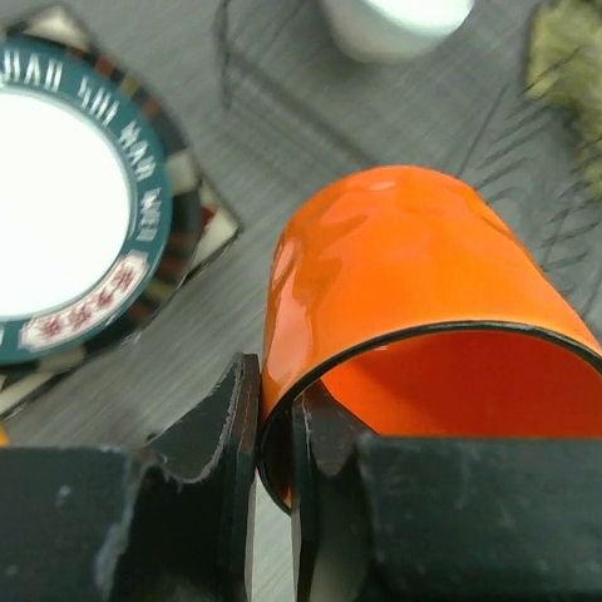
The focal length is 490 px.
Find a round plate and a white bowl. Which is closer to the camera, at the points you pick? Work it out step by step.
Round plate: pixel (33, 241), depth ≈ 30.7 cm
White bowl: pixel (373, 30), depth ≈ 34.9 cm
Comparison: 30.7 < 34.9
Answer: round plate
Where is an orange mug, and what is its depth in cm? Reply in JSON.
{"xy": [411, 304], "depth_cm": 9.7}
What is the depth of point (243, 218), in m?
0.379
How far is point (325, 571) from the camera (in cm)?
5.7
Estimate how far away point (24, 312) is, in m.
0.297
